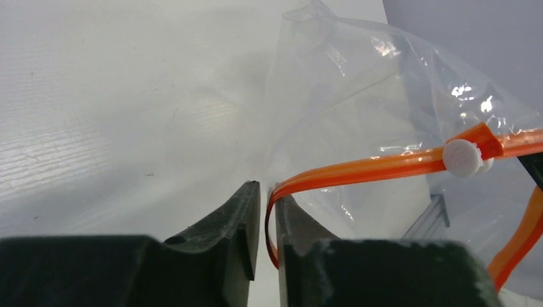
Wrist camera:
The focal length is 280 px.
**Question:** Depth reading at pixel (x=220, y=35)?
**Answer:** about 13.4 inches

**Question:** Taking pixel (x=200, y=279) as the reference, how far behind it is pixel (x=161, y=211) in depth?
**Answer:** about 9.0 inches

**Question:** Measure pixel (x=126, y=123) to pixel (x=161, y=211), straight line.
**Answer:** about 3.6 inches

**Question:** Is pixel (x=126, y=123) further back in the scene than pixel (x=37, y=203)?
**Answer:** yes

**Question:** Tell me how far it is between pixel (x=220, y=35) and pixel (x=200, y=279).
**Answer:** about 13.5 inches

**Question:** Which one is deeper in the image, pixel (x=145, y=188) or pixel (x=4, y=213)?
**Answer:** pixel (x=145, y=188)

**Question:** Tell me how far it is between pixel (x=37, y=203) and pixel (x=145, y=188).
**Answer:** about 3.2 inches

